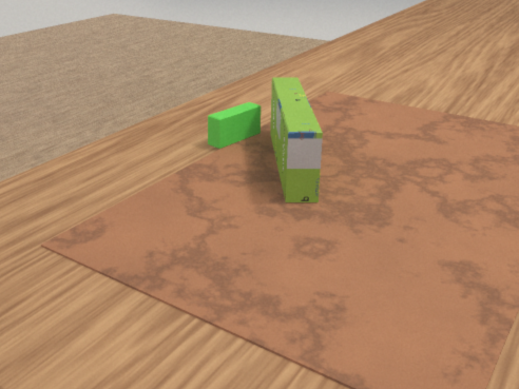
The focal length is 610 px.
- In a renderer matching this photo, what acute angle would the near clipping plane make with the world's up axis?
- 26 degrees
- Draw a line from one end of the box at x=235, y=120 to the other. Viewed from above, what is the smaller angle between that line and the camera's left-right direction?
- 49 degrees
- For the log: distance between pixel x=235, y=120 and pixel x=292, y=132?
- 4.8 inches
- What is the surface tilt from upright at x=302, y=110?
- 90 degrees
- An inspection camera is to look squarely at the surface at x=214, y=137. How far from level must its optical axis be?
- 0 degrees
